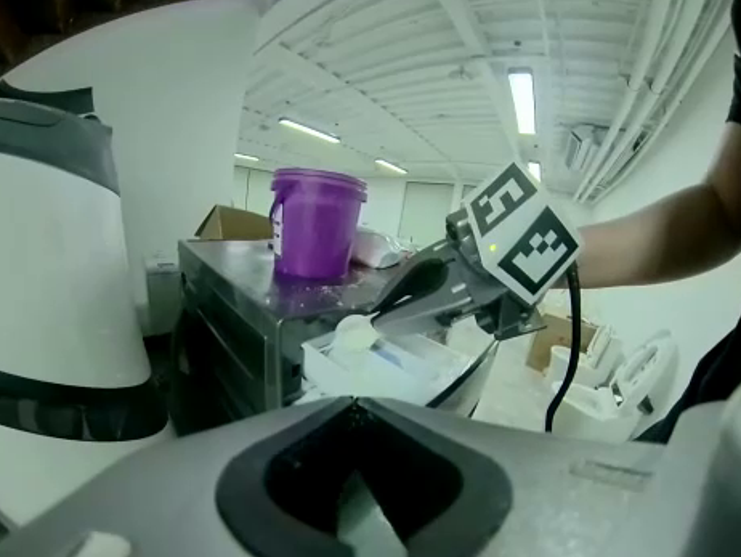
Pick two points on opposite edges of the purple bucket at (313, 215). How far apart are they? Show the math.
Physical span ≈ 13.5 cm
Opposite edges: (272, 219), (355, 229)
Span in the image = √((355 − 272)² + (229 − 219)²) = 84 px
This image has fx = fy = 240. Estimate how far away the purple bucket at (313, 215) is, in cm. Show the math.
Depth = focal length × physical span / span in the image = 240 × 13.5 / 84 = 38.6 cm
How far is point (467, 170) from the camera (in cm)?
446.8
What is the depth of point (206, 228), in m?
0.998
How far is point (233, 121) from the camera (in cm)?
132.4
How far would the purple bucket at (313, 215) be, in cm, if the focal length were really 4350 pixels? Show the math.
Depth = focal length × physical span / span in the image = 4350 × 13.5 / 84 = 699.1 cm
